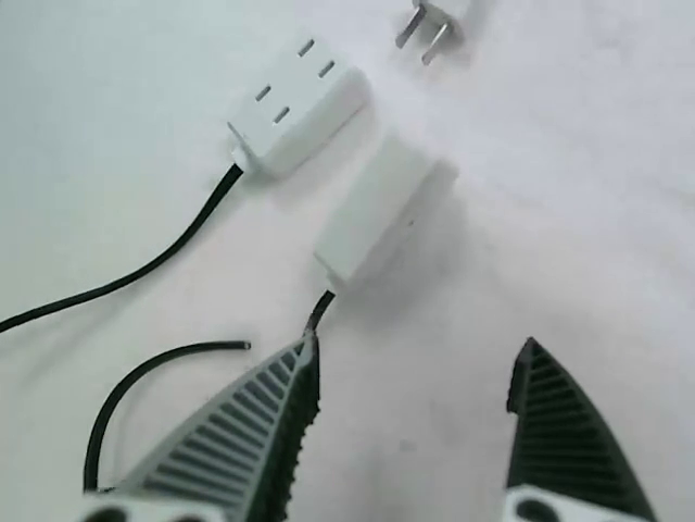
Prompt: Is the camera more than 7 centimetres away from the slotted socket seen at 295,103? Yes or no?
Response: Yes

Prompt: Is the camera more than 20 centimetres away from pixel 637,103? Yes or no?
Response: No

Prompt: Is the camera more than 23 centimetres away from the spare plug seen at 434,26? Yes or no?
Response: No

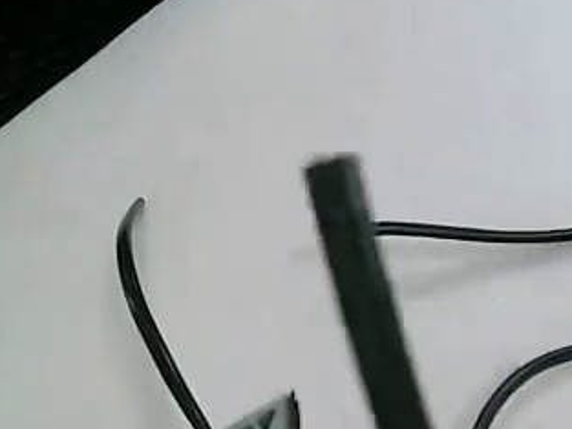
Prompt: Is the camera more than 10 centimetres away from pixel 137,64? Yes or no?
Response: Yes

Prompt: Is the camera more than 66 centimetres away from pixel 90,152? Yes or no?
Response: No

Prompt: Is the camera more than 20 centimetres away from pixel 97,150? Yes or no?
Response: Yes

